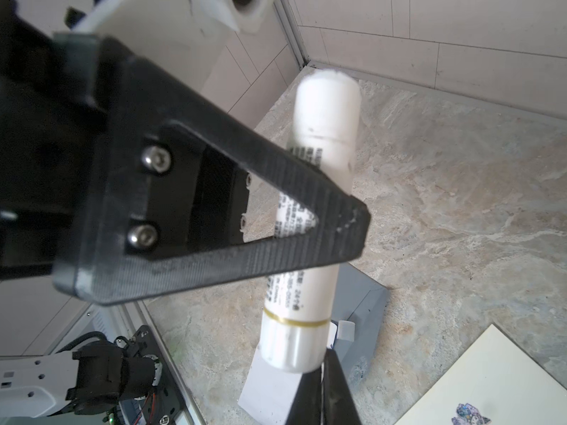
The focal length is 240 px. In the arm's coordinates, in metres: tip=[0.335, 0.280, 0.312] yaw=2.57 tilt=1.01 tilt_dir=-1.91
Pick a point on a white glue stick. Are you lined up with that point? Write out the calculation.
White glue stick: pixel (299, 294)
Where the gripper would land if lowered straight down: (314, 365)
Offset right in the picture ≈ 0.006 m, ignoring height (the point only appears left of the landing spot because of the viewpoint)
Offset up in the picture ≈ 0.018 m
Picture right, in the arm's axes = (cos(yaw), sin(yaw)) = (cos(2.57), sin(2.57)) = (-0.841, 0.541)
Picture up, in the arm's axes = (-sin(yaw), cos(yaw)) = (-0.541, -0.841)
Move = offset right * picture right + offset up * picture up = 0.006 * (-0.841, 0.541) + 0.018 * (-0.541, -0.841) = (-0.015, -0.012) m
New position = tip + move = (0.335, 0.280) + (-0.015, -0.012) = (0.320, 0.268) m
Distance to move = sqrt((-0.015)^2 + (-0.012)^2) = 0.019 m
Lined up (within 0.02 m)? 0.019 < 0.02, so yes
